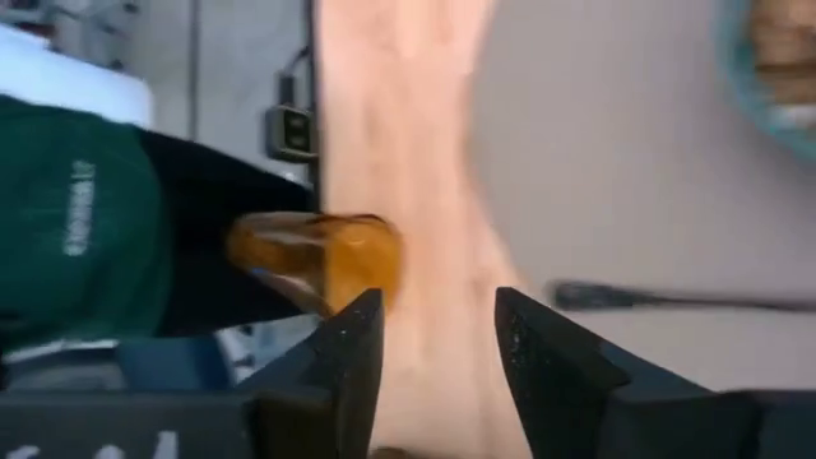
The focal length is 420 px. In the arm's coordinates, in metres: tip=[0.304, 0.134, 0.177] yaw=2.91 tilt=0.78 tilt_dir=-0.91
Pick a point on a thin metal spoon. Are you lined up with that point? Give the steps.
Thin metal spoon: at (579, 295)
Going straight down, the gripper lands at: (602, 286)
Offset right in the image ~ -0.013 m
Offset up in the image ~ -0.005 m
Image right, in the arm's axes = (cos(yaw), sin(yaw)) = (cos(2.91), sin(2.91)) = (-0.973, 0.230)
Image up, in the arm's axes = (-sin(yaw), cos(yaw)) = (-0.230, -0.973)
Move = offset right * image right + offset up * image up = -0.013 * (-0.973, 0.230) + (-0.005) * (-0.230, -0.973) = (0.014, 0.002) m
Target = tip + move = (0.304, 0.134) + (0.014, 0.002) = (0.318, 0.136) m
Distance to move = sqrt(0.014**2 + 0.002**2) = 0.014 m
Lined up (within 0.02 m)? 0.014 < 0.02, so yes
